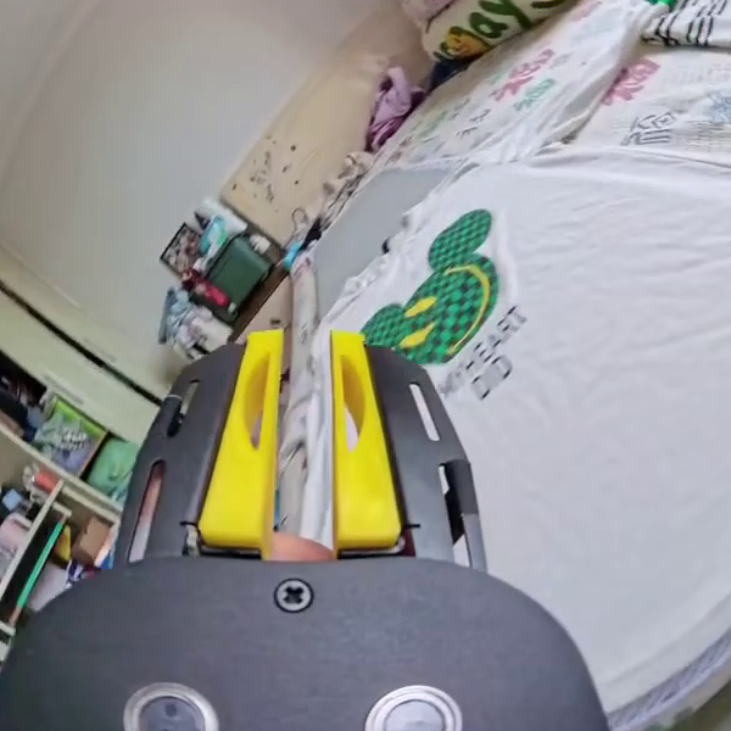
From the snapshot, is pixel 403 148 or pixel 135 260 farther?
pixel 135 260

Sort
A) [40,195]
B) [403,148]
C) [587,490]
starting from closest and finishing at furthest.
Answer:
[587,490], [403,148], [40,195]

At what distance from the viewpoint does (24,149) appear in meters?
1.793

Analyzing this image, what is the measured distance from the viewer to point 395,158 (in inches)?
65.71

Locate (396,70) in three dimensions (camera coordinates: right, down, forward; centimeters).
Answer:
(33.5, -214.2, 194.4)

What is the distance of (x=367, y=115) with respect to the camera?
7.618 ft

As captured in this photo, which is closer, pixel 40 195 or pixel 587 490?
pixel 587 490

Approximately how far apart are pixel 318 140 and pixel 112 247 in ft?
7.358

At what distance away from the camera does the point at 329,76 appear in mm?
2202

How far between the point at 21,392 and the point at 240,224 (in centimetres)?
245.6

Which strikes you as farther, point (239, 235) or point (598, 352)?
point (239, 235)

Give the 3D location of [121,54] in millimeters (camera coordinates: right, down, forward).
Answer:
(-2071, -2787, 1680)

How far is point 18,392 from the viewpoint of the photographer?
190.0cm

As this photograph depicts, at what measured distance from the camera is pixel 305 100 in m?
2.276

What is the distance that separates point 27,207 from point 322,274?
3.528 meters

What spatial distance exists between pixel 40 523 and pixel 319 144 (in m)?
3.545

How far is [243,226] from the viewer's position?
259.2 cm

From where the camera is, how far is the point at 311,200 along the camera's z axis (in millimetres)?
2568

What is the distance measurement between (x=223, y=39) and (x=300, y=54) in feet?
2.310

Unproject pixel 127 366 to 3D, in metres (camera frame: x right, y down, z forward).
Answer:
(-2.345, 0.057, 2.858)

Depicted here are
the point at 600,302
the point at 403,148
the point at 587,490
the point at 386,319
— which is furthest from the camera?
the point at 403,148

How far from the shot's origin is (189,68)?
195.1 cm

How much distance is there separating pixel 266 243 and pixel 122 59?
7.628ft
